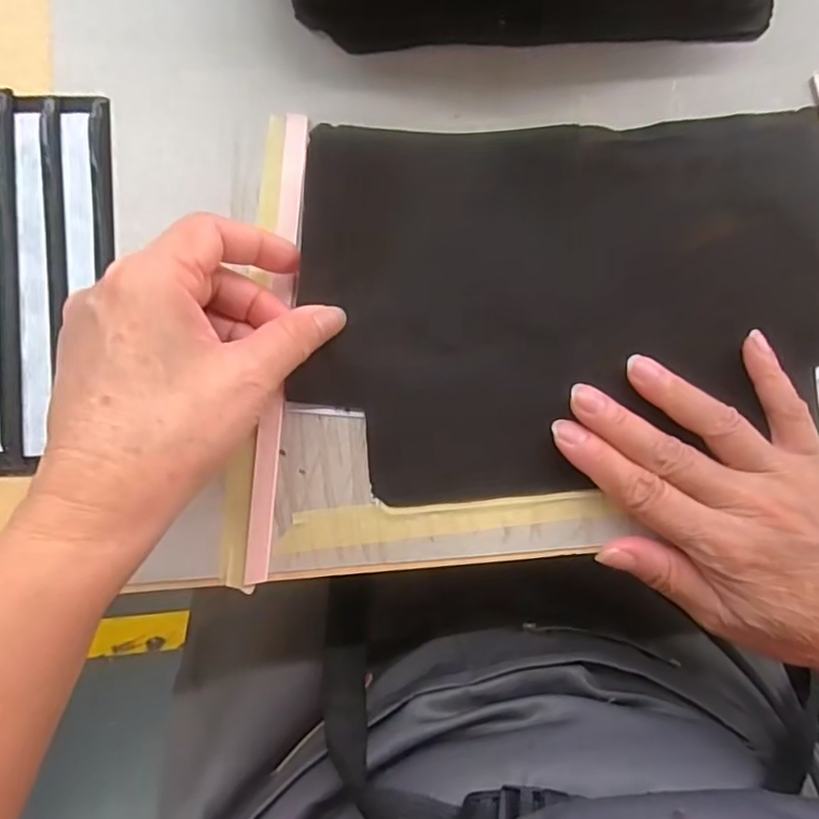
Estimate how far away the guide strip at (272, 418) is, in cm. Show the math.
Edges: (287, 114), (249, 585)
Real size ≈ 21.9 cm
Size in the image = √((287 − 249)² + (585 − 114)²) = 473 px
Focal length ≈ 630 px
Depth = focal length × real size / size in the image = 630 × 21.9 / 473 = 29.2 cm
